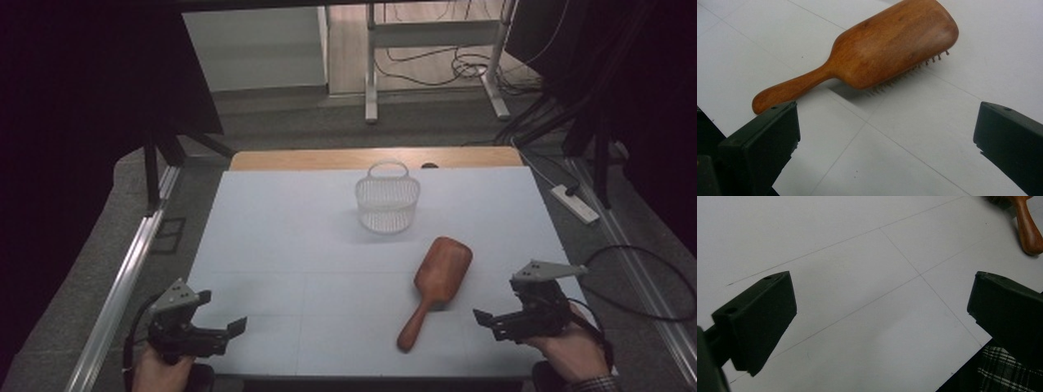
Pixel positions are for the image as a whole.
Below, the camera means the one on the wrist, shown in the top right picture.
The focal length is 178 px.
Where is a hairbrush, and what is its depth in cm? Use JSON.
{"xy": [876, 57], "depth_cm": 17.6}
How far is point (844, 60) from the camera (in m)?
0.185
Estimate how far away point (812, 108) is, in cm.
20.9
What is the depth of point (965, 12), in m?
0.250
